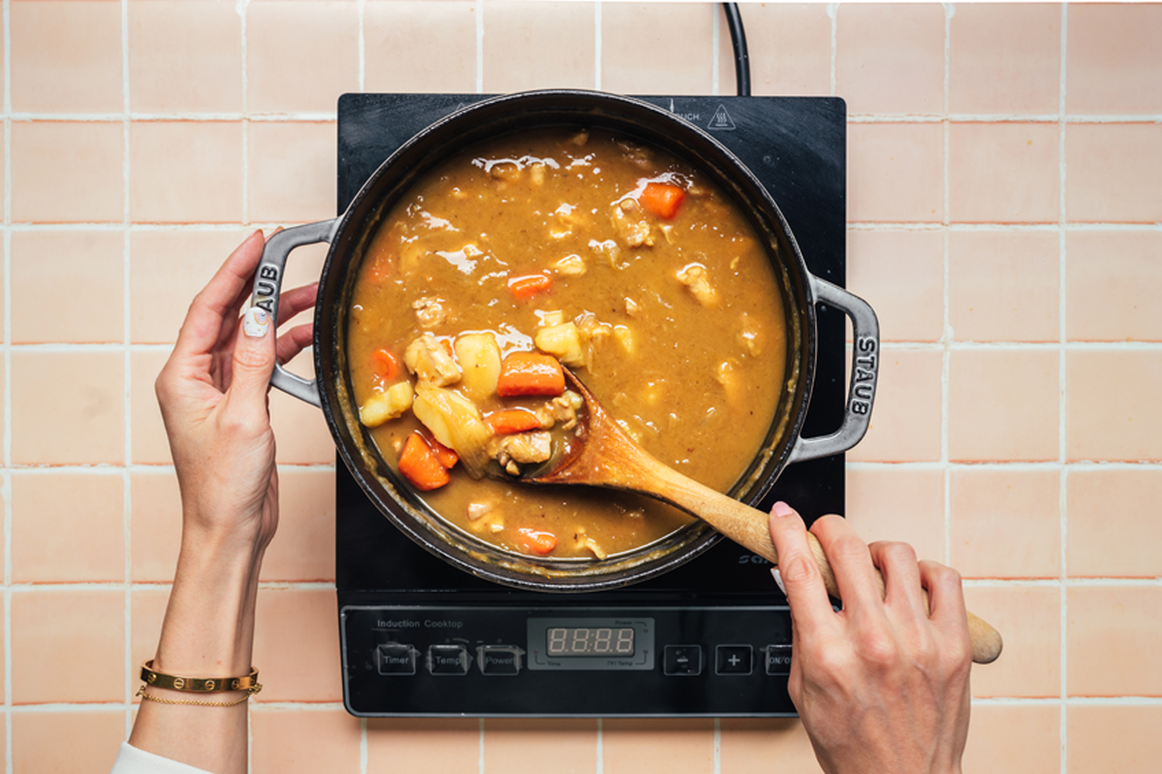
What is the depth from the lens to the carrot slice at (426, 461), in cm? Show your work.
Edges: (408, 437), (447, 483)
True span parallel to the image plane ≈ 3.5 cm
Apparent span = √((447 − 408)² + (483 − 437)²) = 60 px
Focal length ≈ 1540 px
Distance from the camera = focal length × true span ÷ apparent span = 1540 × 3.5 ÷ 60 = 89.8 cm
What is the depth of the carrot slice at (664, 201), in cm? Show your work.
Edges: (643, 189), (678, 207)
True span parallel to the image plane ≈ 2.3 cm
Apparent span = √((678 − 643)² + (207 − 189)²) = 39 px
Distance from the camera = focal length × true span ÷ apparent span = 1540 × 2.3 ÷ 39 = 90.8 cm
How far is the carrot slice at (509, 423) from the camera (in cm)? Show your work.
Edges: (489, 425), (537, 417)
True span parallel to the image plane ≈ 2.9 cm
Apparent span = √((537 − 489)² + (425 − 417)²) = 49 px
Distance from the camera = focal length × true span ÷ apparent span = 1540 × 2.9 ÷ 49 = 91.1 cm
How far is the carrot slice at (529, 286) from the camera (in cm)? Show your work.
Edges: (510, 289), (550, 279)
True span parallel to the image plane ≈ 2.4 cm
Apparent span = √((550 − 510)² + (289 − 279)²) = 41 px
Distance from the camera = focal length × true span ÷ apparent span = 1540 × 2.4 ÷ 41 = 90.1 cm
